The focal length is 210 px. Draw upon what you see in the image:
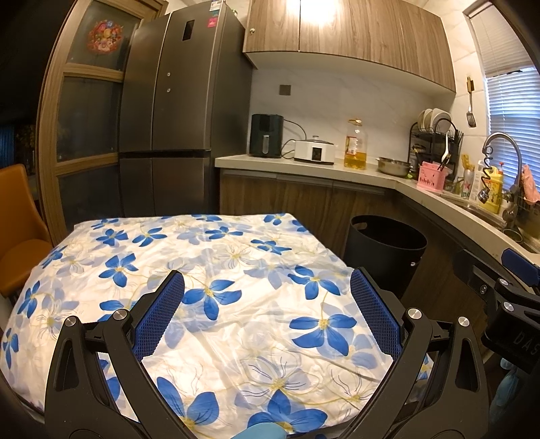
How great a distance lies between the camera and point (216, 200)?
1162mm

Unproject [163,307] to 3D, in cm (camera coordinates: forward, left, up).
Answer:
(7.6, 4.6, -4.1)

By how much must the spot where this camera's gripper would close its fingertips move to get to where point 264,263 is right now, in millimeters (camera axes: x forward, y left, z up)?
(285, 6, -65)

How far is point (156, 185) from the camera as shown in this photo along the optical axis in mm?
1068

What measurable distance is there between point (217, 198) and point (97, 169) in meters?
0.869

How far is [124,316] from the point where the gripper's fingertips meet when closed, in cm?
9.2

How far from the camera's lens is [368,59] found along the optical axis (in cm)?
88.9

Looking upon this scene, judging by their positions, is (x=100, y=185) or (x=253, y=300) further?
(x=100, y=185)

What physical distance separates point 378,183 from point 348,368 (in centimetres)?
93.2

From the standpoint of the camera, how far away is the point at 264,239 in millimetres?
551

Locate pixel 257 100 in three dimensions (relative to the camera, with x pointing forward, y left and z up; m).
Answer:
(1.447, 0.080, 0.901)

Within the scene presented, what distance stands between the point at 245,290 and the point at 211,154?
0.863 m

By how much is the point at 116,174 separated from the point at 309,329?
4.976ft

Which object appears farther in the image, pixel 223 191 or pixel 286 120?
pixel 286 120

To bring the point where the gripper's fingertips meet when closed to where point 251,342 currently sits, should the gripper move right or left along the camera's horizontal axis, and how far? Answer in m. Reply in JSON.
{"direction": "left", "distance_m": 0.022}

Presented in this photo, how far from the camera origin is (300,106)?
1406 millimetres

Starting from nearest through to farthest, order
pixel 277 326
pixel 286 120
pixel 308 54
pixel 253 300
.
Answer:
pixel 277 326
pixel 253 300
pixel 308 54
pixel 286 120

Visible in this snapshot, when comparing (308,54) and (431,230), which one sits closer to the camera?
(431,230)

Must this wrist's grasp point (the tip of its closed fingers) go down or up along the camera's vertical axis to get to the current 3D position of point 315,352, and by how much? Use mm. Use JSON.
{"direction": "down", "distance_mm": 156}

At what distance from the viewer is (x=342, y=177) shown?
0.967 meters

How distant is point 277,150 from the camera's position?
133.4 cm

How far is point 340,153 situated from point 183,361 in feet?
5.112

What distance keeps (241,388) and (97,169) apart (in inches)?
56.61

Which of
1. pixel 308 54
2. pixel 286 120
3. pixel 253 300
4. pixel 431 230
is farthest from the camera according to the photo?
pixel 286 120

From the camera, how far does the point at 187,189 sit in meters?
1.032

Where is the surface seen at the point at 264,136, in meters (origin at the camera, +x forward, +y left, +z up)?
(1.260, 0.022, 0.507)

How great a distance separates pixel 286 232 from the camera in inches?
23.93
